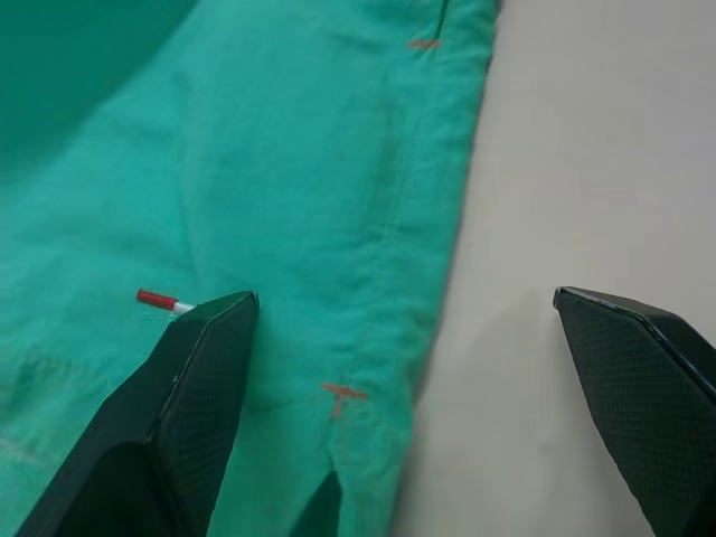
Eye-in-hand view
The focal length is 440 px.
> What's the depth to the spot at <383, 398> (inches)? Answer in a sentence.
The spot at <383, 398> has a depth from the camera of 3.6 inches.
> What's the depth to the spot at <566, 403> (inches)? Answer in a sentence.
The spot at <566, 403> has a depth from the camera of 3.9 inches.
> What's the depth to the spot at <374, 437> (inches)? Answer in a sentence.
The spot at <374, 437> has a depth from the camera of 3.5 inches.
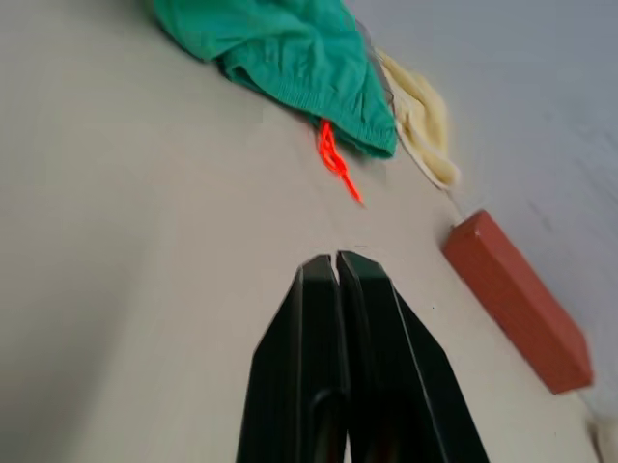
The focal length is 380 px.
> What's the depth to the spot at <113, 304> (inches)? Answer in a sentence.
The spot at <113, 304> has a depth from the camera of 6.6 inches.
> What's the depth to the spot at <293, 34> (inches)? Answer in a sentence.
The spot at <293, 34> has a depth from the camera of 14.7 inches.
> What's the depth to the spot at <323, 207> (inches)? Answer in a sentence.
The spot at <323, 207> has a depth from the camera of 13.8 inches.
